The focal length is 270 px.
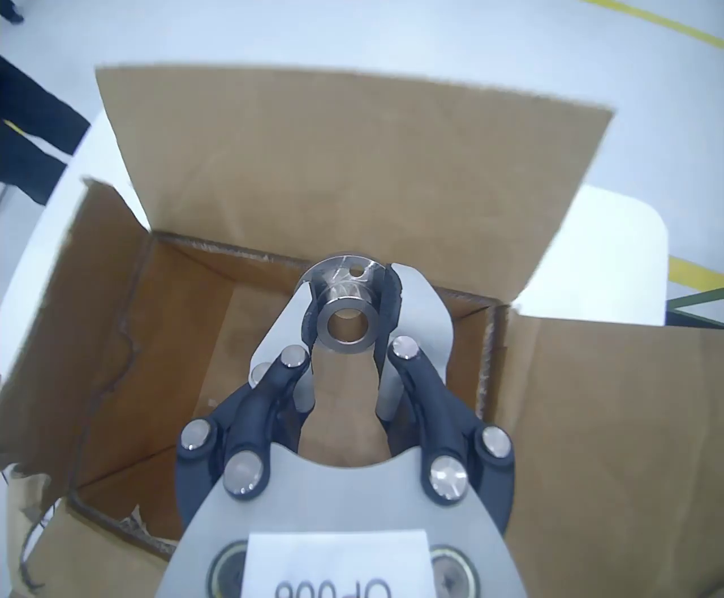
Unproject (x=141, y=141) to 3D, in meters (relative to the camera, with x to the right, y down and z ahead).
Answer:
(-0.144, -0.103, 0.180)

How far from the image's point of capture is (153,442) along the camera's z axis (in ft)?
0.918

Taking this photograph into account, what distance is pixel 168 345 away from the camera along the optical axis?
277 mm

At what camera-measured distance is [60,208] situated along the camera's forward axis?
0.449 meters

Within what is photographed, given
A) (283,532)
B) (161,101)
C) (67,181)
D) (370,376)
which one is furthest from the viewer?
(67,181)

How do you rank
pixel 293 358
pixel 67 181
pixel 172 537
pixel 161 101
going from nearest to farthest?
pixel 293 358, pixel 161 101, pixel 172 537, pixel 67 181

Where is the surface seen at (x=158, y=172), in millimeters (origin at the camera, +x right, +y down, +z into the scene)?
(-139, -86, 191)

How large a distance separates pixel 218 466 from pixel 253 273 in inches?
9.23

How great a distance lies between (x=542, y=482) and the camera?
141 mm

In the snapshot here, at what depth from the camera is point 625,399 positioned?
126mm

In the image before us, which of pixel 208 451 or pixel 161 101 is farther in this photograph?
pixel 161 101

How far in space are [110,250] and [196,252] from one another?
6.6 cm

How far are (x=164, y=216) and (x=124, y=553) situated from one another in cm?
24.9

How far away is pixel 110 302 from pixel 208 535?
0.717 ft

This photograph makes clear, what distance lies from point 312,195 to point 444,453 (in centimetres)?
15.9

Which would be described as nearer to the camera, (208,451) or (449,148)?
(208,451)

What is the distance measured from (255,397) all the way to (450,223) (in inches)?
5.62

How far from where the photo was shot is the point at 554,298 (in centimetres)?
33.4

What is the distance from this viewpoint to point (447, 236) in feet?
0.555

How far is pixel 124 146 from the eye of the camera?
18.4 cm

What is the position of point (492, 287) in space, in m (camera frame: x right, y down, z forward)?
(0.096, -0.002, 0.182)

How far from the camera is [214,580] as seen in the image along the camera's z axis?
0.044 metres
